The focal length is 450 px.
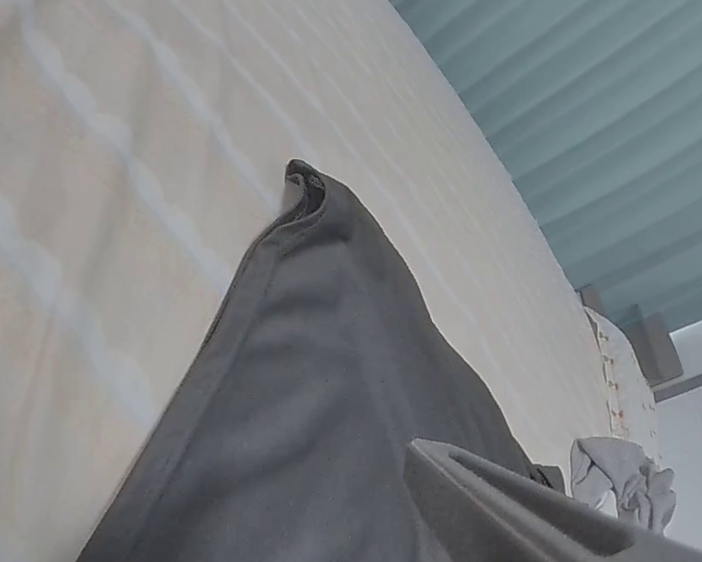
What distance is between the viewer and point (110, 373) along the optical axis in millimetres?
144

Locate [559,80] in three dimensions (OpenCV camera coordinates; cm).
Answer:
(73.0, -63.1, 141.9)

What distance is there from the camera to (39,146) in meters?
0.14

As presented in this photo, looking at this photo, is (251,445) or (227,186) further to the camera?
(227,186)

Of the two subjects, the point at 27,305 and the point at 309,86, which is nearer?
the point at 27,305

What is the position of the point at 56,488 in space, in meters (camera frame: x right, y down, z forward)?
(-0.087, 0.070, 0.114)

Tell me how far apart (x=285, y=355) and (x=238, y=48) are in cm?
23.9

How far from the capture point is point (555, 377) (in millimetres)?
753

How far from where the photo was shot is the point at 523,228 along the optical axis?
109.5cm

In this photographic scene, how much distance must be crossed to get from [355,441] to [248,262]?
0.11 m

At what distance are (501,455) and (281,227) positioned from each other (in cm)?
29.6

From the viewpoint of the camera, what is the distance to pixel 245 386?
194mm

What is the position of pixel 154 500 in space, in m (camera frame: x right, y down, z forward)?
(-0.064, 0.079, 0.139)

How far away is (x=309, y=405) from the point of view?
8.87 inches

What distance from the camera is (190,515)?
0.15 m

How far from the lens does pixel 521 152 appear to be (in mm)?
1580

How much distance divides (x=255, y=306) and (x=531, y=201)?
1.65 meters

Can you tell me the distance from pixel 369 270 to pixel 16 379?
0.24 m

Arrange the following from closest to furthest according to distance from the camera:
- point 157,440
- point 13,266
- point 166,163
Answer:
1. point 13,266
2. point 157,440
3. point 166,163

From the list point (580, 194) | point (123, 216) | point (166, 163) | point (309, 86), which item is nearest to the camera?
point (123, 216)

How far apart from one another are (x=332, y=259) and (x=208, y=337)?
0.394ft

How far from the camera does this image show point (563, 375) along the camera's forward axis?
0.82 m

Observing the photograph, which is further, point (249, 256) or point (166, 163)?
point (249, 256)
